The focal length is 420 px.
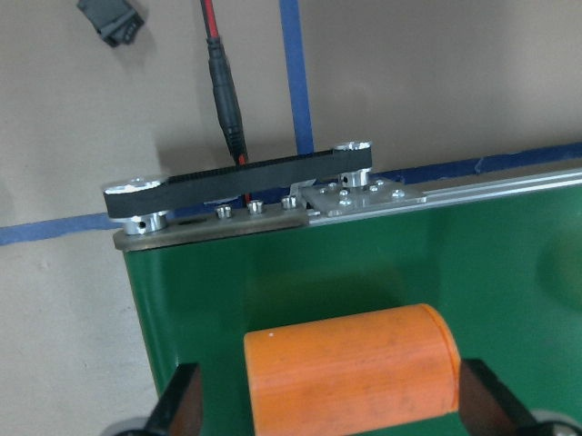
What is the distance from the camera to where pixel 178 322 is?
0.611 ft

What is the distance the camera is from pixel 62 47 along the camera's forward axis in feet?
0.713

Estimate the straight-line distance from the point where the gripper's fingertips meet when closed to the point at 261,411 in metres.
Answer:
0.029

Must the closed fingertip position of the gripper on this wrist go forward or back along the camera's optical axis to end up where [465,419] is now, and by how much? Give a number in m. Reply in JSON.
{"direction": "back", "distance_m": 0.020}

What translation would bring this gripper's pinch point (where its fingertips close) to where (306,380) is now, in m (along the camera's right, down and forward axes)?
(-0.008, 0.004, 0.002)

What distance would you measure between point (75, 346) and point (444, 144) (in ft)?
0.845

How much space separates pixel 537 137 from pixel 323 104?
0.140 metres

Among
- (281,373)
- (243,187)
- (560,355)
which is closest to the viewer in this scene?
(281,373)

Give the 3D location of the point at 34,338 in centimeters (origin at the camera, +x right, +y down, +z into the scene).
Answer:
(-15.6, 7.1, 25.3)

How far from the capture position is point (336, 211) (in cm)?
18.7

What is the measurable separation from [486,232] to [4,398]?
0.296 metres

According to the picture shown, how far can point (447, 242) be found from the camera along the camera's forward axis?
0.645ft

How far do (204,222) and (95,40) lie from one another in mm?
120

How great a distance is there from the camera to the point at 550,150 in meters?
0.269

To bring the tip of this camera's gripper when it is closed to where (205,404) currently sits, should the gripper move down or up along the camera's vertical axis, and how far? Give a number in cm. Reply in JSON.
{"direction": "down", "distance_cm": 2.9}

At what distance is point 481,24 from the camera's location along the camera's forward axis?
0.245 metres

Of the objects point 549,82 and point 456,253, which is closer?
point 456,253

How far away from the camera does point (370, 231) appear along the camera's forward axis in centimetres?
19.0

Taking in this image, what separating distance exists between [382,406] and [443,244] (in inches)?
3.05

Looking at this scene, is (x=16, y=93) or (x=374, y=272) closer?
(x=374, y=272)

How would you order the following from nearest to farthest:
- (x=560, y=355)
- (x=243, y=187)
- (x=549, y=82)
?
(x=243, y=187), (x=560, y=355), (x=549, y=82)

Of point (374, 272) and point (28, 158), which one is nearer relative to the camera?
point (374, 272)

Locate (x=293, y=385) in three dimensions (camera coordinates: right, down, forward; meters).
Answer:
(0.000, 0.064, 0.161)

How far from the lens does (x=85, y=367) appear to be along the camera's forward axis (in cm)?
26.1

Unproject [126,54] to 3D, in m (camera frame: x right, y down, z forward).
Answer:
(-0.088, -0.087, 0.222)

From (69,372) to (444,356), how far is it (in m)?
0.223

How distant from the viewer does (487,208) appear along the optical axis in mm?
195
